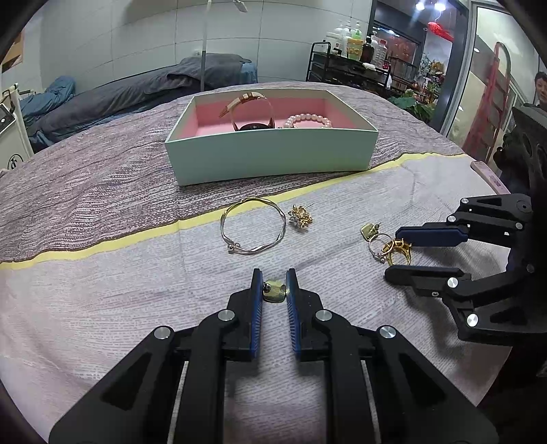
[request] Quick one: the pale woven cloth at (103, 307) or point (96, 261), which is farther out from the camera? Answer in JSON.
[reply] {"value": "point (96, 261)"}
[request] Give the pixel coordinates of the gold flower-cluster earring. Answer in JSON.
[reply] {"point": [301, 217]}
